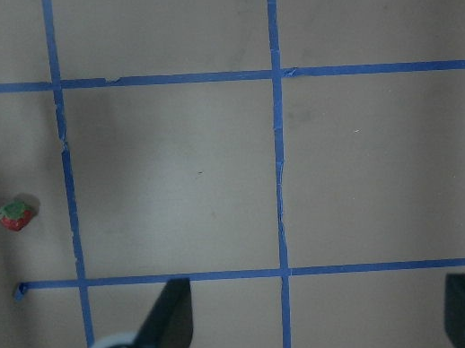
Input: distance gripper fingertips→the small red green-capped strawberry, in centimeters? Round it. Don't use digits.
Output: Forty-four centimetres
